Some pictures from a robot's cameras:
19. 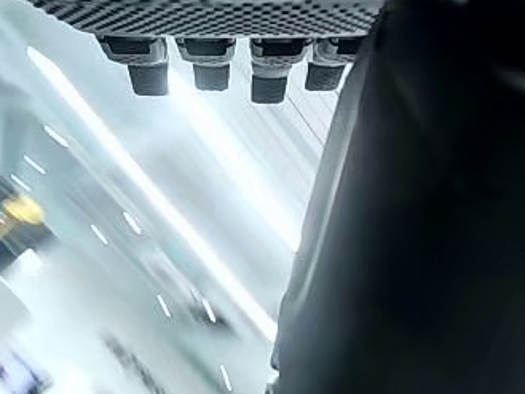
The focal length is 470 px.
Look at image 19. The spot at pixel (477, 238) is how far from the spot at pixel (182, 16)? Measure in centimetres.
I get 5.8 cm.
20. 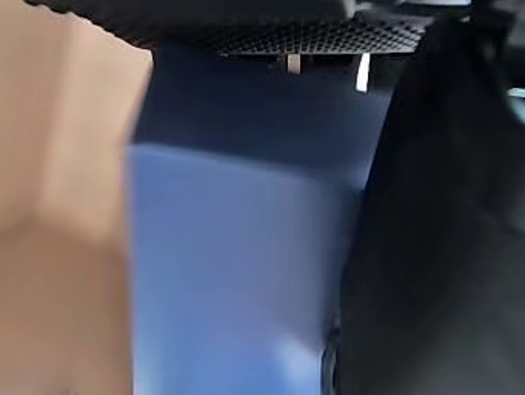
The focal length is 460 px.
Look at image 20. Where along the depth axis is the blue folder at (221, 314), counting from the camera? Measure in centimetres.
9.2 cm.
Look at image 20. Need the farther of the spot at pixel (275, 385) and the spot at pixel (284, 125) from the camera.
The spot at pixel (275, 385) is farther.
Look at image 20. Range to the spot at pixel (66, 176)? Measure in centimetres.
I'd say 80.1 cm.
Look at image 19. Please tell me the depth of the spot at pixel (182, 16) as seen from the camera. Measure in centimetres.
Approximately 7.9 cm.
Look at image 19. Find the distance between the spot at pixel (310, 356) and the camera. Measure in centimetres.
Estimated at 6.4 cm.
